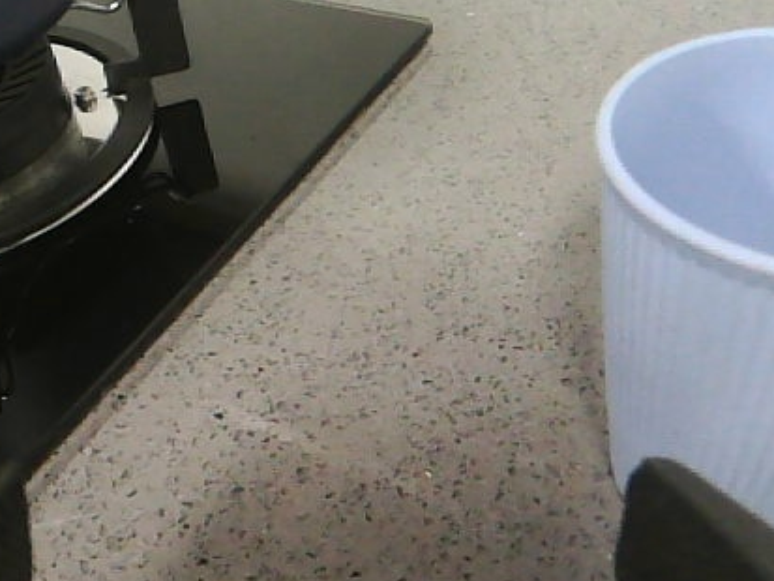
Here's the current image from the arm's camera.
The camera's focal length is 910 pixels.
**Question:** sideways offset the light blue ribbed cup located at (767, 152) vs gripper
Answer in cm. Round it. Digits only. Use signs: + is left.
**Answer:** -10

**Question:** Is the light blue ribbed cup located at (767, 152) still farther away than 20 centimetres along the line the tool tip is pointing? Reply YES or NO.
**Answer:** NO

